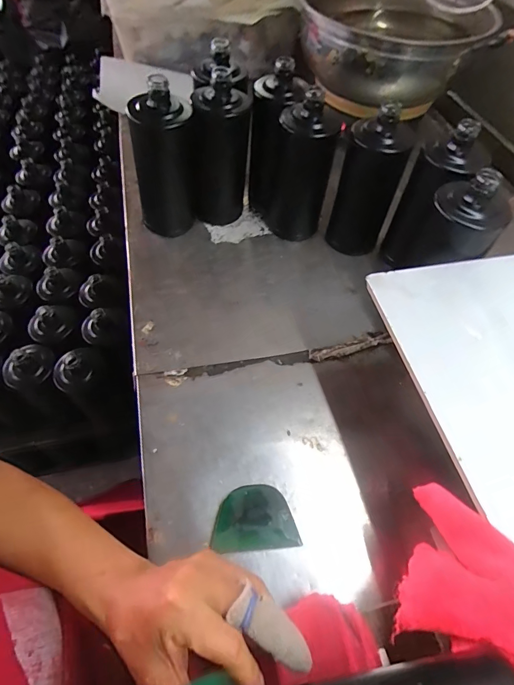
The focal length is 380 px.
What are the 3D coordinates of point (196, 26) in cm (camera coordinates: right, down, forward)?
(-11.9, -62.5, 75.3)

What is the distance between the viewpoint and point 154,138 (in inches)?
18.06

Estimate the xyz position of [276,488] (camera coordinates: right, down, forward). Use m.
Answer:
(0.019, 0.145, 0.380)

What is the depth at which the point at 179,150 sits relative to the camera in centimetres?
48.2

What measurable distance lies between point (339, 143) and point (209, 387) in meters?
0.351

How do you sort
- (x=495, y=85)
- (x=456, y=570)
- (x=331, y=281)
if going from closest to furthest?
(x=456, y=570), (x=331, y=281), (x=495, y=85)

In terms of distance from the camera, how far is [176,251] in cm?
55.3

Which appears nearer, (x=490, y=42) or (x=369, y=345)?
(x=369, y=345)

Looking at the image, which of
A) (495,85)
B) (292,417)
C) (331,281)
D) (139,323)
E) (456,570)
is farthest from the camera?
(495,85)

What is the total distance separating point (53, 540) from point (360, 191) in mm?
526

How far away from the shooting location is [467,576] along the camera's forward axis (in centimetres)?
25.3

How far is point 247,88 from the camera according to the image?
552mm

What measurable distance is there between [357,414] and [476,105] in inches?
28.44

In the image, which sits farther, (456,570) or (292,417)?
(292,417)

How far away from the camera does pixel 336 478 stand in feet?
1.286

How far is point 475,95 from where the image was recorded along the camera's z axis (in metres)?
0.749

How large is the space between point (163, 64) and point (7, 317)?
2.164 feet

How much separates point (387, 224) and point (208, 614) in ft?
1.689

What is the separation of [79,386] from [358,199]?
512mm

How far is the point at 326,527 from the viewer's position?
36.5 centimetres

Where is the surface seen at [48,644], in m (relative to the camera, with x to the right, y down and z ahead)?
(-0.143, 0.207, 0.262)

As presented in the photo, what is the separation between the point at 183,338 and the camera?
47.9cm

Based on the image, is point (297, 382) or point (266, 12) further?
point (266, 12)
